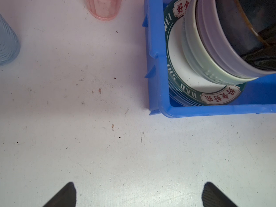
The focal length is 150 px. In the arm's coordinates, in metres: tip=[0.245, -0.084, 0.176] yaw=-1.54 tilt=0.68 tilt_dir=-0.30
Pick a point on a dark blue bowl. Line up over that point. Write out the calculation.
Dark blue bowl: pixel (233, 12)
Going straight down, the gripper lands at: (113, 156)
Error right in the image ≈ 0.110 m
Error up in the image ≈ 0.154 m
Image right, in the arm's axes = (cos(yaw), sin(yaw)) = (cos(-1.54), sin(-1.54)) = (0.031, -1.000)
Image up, in the arm's axes = (-sin(yaw), cos(yaw)) = (1.000, 0.031)
Move = error right × image right + error up × image up = 0.110 × (0.031, -1.000) + 0.154 × (1.000, 0.031) = (0.157, -0.105) m
New position = tip + move = (0.245, -0.084) + (0.157, -0.105) = (0.402, -0.189) m
Length of the move = √(0.157² + (-0.105)²) = 0.189 m
Already lined up (within 0.02 m)? 0.189 ≥ 0.02, so no
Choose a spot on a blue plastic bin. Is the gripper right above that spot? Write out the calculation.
Blue plastic bin: pixel (224, 110)
Going straight down, the gripper lands at: (113, 156)
Error right in the image ≈ 0.140 m
Error up in the image ≈ 0.063 m
Image right, in the arm's axes = (cos(yaw), sin(yaw)) = (cos(-1.54), sin(-1.54)) = (0.031, -1.000)
Image up, in the arm's axes = (-sin(yaw), cos(yaw)) = (1.000, 0.031)
Move = error right × image right + error up × image up = 0.140 × (0.031, -1.000) + 0.063 × (1.000, 0.031) = (0.067, -0.138) m
New position = tip + move = (0.245, -0.084) + (0.067, -0.138) = (0.312, -0.222) m
Length of the move = √(0.067² + (-0.138)²) = 0.153 m
Lined up (within 0.02 m)? 0.153 ≥ 0.02, so no
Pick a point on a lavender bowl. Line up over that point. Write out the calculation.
Lavender bowl: pixel (222, 46)
Going straight down, the gripper lands at: (113, 156)
Error right in the image ≈ 0.111 m
Error up in the image ≈ 0.129 m
Image right, in the arm's axes = (cos(yaw), sin(yaw)) = (cos(-1.54), sin(-1.54)) = (0.031, -1.000)
Image up, in the arm's axes = (-sin(yaw), cos(yaw)) = (1.000, 0.031)
Move = error right × image right + error up × image up = 0.111 × (0.031, -1.000) + 0.129 × (1.000, 0.031) = (0.132, -0.107) m
New position = tip + move = (0.245, -0.084) + (0.132, -0.107) = (0.377, -0.191) m
Length of the move = √(0.132² + (-0.107)²) = 0.170 m
Already lined up (within 0.02 m)? 0.170 ≥ 0.02, so no
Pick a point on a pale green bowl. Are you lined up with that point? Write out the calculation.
Pale green bowl: pixel (199, 55)
Going straight down, the gripper lands at: (113, 156)
Error right in the image ≈ 0.105 m
Error up in the image ≈ 0.135 m
Image right, in the arm's axes = (cos(yaw), sin(yaw)) = (cos(-1.54), sin(-1.54)) = (0.031, -1.000)
Image up, in the arm's axes = (-sin(yaw), cos(yaw)) = (1.000, 0.031)
Move = error right × image right + error up × image up = 0.105 × (0.031, -1.000) + 0.135 × (1.000, 0.031) = (0.138, -0.101) m
New position = tip + move = (0.245, -0.084) + (0.138, -0.101) = (0.383, -0.185) m
Length of the move = √(0.138² + (-0.101)²) = 0.171 m
Lined up (within 0.02 m)? 0.171 ≥ 0.02, so no
